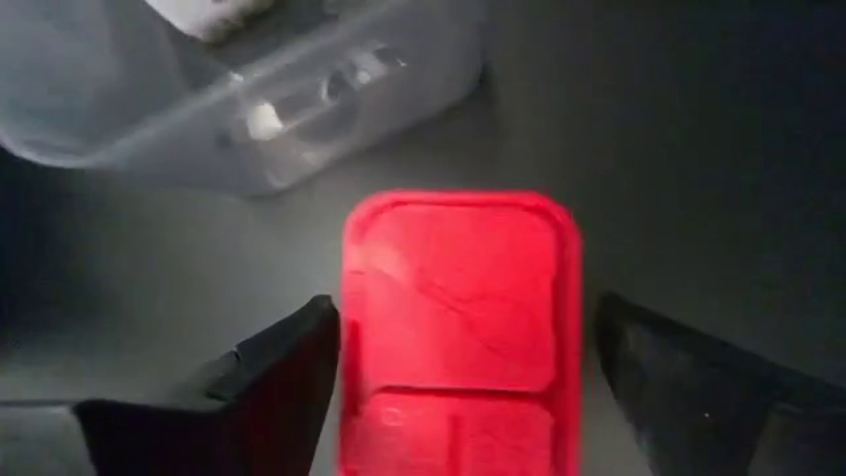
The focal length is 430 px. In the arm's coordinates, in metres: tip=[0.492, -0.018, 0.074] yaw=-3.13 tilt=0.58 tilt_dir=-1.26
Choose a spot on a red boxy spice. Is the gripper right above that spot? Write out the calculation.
Red boxy spice: at (455, 331)
Spot straight below the gripper: (466, 316)
Offset right in the picture ≈ 0.001 m
Offset up in the picture ≈ -0.004 m
Picture right, in the arm's axes = (cos(yaw), sin(yaw)) = (cos(-3.13), sin(-3.13)) = (-1.000, -0.012)
Picture up, in the arm's axes = (-sin(yaw), cos(yaw)) = (0.012, -1.000)
Move = offset right · picture right + offset up · picture up = 0.001 · (-1.000, -0.012) + (-0.004) · (0.012, -1.000) = (-0.001, 0.004) m
Goal = tip + move = (0.492, -0.018) + (-0.001, 0.004) = (0.491, -0.014) m
Length of the move = √((-0.001)² + 0.004²) = 0.004 m
Lined up (within 0.02 m)? 0.004 < 0.02, so yes
